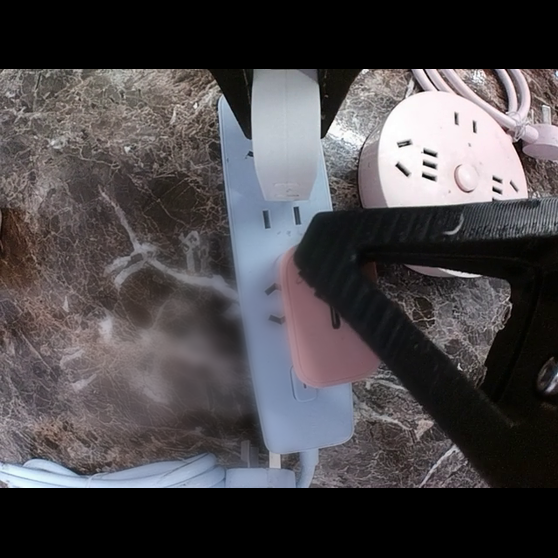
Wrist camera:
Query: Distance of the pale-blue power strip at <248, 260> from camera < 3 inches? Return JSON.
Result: {"estimate": false}
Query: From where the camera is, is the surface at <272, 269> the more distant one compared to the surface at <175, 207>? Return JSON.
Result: {"estimate": false}
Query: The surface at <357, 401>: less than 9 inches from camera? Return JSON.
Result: {"estimate": true}
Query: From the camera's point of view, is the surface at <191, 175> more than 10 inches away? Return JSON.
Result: {"estimate": false}
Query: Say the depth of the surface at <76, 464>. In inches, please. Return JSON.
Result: {"estimate_in": 5.7}
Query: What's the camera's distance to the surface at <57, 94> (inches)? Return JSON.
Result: {"estimate_in": 5.2}
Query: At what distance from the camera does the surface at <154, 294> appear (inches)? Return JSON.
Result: {"estimate_in": 5.7}
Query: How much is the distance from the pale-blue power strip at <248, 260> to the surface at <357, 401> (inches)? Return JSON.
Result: {"estimate_in": 4.0}
